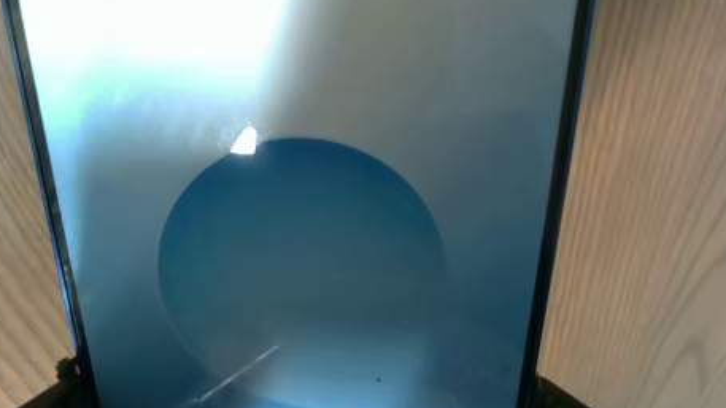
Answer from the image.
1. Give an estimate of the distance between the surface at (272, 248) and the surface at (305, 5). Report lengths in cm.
3.4cm
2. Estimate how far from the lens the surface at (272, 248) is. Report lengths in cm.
7.7cm
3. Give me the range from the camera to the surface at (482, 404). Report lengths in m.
0.087m
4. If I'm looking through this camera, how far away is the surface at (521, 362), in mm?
86mm
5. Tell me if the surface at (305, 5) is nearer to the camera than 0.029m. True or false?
false
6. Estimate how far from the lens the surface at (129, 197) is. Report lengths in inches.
2.9in
